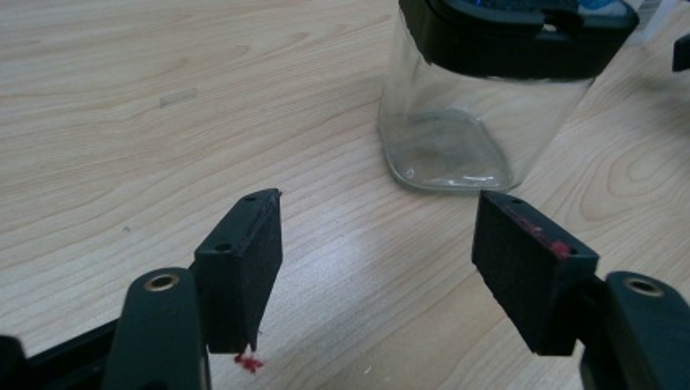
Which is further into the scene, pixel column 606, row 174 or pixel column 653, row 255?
pixel column 606, row 174
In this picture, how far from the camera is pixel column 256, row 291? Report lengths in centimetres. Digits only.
7.7
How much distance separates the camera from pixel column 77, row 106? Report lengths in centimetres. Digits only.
19.1
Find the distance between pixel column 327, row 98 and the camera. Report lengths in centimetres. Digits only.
22.0
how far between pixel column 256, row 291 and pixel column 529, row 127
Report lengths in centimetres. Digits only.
13.4
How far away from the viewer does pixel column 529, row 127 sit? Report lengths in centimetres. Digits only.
15.2
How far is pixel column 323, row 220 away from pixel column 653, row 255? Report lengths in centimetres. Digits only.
15.6
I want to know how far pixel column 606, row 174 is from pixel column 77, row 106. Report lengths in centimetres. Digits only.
29.7
